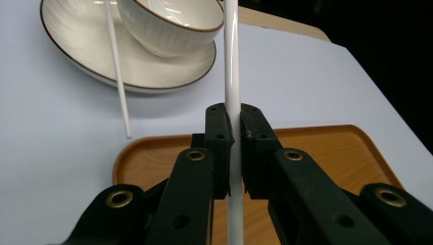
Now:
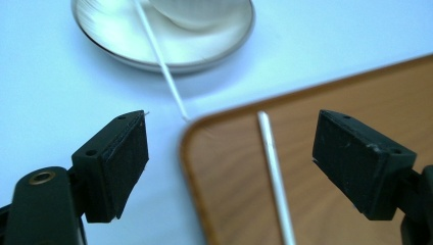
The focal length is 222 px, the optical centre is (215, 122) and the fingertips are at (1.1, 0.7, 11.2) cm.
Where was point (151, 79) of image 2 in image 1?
[106, 92]
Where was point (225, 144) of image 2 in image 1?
[162, 168]
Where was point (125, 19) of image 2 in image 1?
[94, 28]
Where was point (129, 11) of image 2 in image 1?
[99, 21]
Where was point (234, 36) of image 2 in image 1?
[193, 71]
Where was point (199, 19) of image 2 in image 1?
[165, 48]
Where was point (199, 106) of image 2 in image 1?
[147, 129]
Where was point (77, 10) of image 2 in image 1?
[43, 8]
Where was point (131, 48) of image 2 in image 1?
[93, 58]
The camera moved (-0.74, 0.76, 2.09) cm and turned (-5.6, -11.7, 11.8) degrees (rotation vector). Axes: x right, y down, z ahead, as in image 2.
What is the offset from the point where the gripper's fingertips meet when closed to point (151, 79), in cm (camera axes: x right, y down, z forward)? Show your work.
Same point in image 1: (106, 92)
Lens distortion: small, but the shift is too small to rely on once the turn is undone
Estimated depth: about 21.4 cm
Right of the camera = (x - centre x) * depth / focal length = (151 - 215) * 21.4 / 222 = -6.2 cm
Down from the camera = (y - centre y) * depth / focal length = (79 - 122) * 21.4 / 222 = -4.1 cm
From the fingertips = (right, down, depth) - fingertips = (-6.2, -4.1, 21.4) - (1.1, 0.7, 11.2) = (-7.3, -4.8, 10.2) cm
Between the fingers? no
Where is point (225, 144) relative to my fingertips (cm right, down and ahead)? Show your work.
Same point in image 1: (162, 168)
Lens distortion: small
Corrected for the turn = (162, 168) rotated by (5.6, 11.7, -11.8) degrees = (216, 150)
Disparity in x = 216 - 225 = -9 px, too small to triangulate
Estimated depth: about 18.8 cm
Right of the camera = (x - centre x) * depth / focal length = (225 - 215) * 18.8 / 222 = 0.8 cm
Down from the camera = (y - centre y) * depth / focal length = (144 - 122) * 18.8 / 222 = 1.9 cm
From the fingertips = (right, down, depth) - fingertips = (0.8, 1.9, 18.8) - (1.1, 0.7, 11.2) = (-0.3, 1.2, 7.6) cm
Between the fingers? no
